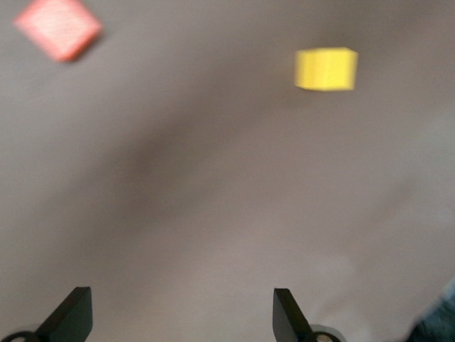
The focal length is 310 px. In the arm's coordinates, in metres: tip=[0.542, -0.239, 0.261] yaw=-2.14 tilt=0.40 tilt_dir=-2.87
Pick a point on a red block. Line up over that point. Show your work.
Red block: at (55, 21)
Spot straight below the gripper: (133, 159)
Offset right in the picture ≈ -0.065 m
Offset up in the picture ≈ 0.159 m
Picture right, in the arm's axes = (cos(yaw), sin(yaw)) = (cos(-2.14), sin(-2.14)) = (-0.539, -0.842)
Picture up, in the arm's axes = (-sin(yaw), cos(yaw)) = (0.842, -0.539)
Move = offset right · picture right + offset up · picture up = -0.065 · (-0.539, -0.842) + 0.159 · (0.842, -0.539) = (0.169, -0.031) m
Target = tip + move = (0.542, -0.239) + (0.169, -0.031) = (0.711, -0.270) m
Length of the move = √(0.169² + (-0.031)²) = 0.172 m
Already lined up (within 0.02 m)? 0.172 ≥ 0.02, so no
